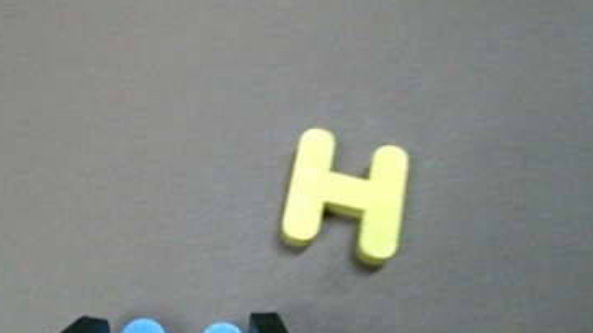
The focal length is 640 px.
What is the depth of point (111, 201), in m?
0.172
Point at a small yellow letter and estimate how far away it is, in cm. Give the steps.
Pixel: (373, 198)
Endpoints: (292, 184), (402, 210)
Apparent size = √((402 − 292)² + (210 − 184)²) = 113 px
Physical size ≈ 2.9 cm
Depth = focal length × physical size ÷ apparent size = 640 × 2.9 ÷ 113 = 16.4 cm
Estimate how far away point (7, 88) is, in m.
0.186
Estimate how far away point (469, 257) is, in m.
0.168
